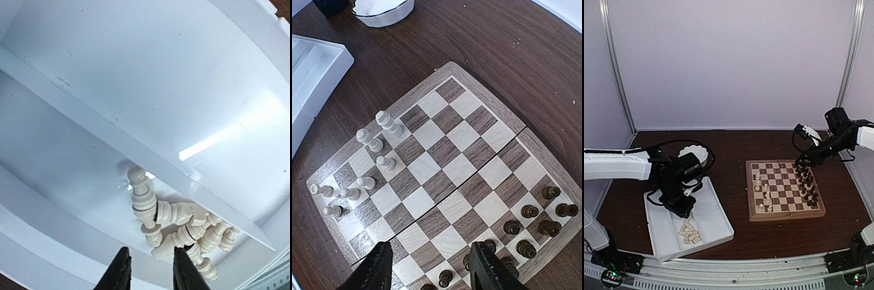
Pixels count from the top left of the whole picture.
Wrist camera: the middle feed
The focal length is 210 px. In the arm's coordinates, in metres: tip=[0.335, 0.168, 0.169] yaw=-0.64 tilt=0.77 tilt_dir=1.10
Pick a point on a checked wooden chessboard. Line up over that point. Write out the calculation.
Checked wooden chessboard: pixel (464, 172)
Going straight down, the gripper lands at: (451, 231)
Offset right in the picture ≈ 0.018 m
Offset up in the picture ≈ 0.067 m
Picture right, in the arm's axes = (cos(yaw), sin(yaw)) = (cos(-0.64), sin(-0.64)) = (0.802, -0.597)
Picture up, in the arm's axes = (-sin(yaw), cos(yaw)) = (0.597, 0.802)
Move = offset right × picture right + offset up × picture up = 0.018 × (0.802, -0.597) + 0.067 × (0.597, 0.802) = (0.054, 0.043) m
New position = tip + move = (0.335, 0.168) + (0.054, 0.043) = (0.389, 0.211) m
Length of the move = √(0.054² + 0.043²) = 0.069 m
Already lined up (within 0.02 m)? 0.069 ≥ 0.02, so no
